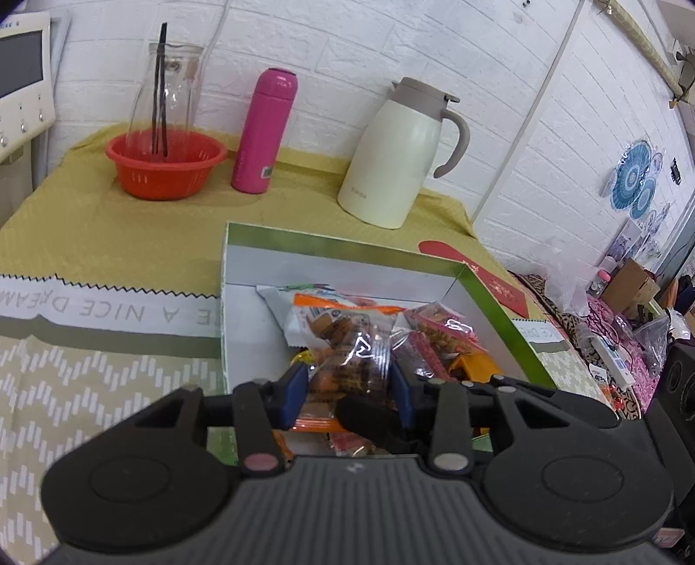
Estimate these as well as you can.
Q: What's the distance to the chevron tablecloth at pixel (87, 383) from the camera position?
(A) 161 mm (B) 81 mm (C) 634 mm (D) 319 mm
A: (A)
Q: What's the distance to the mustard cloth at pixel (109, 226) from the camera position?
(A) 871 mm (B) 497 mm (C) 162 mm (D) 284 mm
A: (D)
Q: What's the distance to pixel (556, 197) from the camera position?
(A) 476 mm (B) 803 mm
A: (B)
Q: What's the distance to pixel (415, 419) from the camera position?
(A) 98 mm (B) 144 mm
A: (A)
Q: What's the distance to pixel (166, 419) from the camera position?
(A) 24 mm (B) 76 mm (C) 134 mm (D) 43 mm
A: (B)
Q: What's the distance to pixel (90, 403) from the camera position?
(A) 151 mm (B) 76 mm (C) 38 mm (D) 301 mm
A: (A)
